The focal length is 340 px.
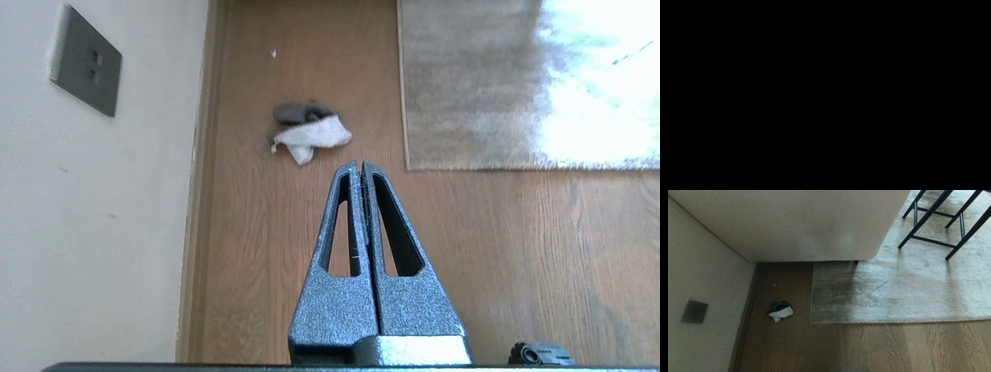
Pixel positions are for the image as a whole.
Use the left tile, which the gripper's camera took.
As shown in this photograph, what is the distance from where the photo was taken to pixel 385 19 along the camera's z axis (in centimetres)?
77.3

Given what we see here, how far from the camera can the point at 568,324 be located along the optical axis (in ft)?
2.09

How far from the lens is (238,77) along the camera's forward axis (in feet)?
2.46

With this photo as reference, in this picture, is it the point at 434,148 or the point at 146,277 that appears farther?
the point at 434,148

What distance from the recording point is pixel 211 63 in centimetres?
71.0

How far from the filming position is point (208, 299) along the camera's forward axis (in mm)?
657

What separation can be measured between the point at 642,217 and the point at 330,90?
69.1 cm

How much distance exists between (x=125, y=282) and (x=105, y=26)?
310mm

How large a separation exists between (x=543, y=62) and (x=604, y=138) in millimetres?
205

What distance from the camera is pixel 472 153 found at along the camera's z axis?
27.53 inches

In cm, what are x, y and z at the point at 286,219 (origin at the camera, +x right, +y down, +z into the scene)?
(-8.7, 5.6, 68.7)

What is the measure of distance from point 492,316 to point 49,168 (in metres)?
0.71

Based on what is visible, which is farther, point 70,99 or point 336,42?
point 336,42

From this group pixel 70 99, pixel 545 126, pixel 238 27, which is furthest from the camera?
pixel 238 27

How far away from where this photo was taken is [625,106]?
2.336 ft

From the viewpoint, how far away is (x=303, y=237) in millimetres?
681

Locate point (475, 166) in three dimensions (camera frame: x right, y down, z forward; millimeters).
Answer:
(303, -56, 695)
